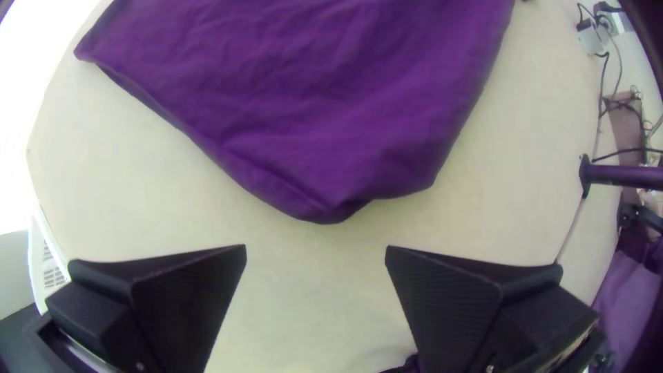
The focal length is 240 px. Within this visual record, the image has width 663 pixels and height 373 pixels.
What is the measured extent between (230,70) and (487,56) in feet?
0.755

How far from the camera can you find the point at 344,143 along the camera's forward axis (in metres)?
0.150

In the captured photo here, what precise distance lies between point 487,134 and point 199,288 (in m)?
0.236

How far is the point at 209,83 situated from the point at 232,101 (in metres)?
0.027

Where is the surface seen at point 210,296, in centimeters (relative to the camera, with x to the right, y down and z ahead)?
(-3.8, 3.8, 7.4)

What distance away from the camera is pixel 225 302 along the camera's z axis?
86 millimetres

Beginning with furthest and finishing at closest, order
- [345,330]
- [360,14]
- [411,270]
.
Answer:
[345,330]
[360,14]
[411,270]

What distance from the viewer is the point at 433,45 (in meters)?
0.158

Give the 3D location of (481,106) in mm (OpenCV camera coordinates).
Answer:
(153, -77, 169)

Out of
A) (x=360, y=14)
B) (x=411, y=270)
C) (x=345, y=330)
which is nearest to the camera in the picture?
(x=411, y=270)

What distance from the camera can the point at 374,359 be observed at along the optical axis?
187 mm

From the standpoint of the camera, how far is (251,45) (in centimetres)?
15.7

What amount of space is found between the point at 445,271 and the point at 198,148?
184mm

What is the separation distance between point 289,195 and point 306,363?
0.168 m

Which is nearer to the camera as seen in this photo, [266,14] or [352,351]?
[266,14]

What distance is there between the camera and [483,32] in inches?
6.00

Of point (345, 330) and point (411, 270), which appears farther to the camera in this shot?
point (345, 330)

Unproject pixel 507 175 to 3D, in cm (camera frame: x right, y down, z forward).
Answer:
(18.4, -1.5, 17.3)

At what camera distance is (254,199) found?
0.176 metres

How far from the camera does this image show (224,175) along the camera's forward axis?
0.175 meters

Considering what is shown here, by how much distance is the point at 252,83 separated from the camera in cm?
15.9

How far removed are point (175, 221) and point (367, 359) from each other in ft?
0.722

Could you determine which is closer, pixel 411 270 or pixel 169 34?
pixel 411 270
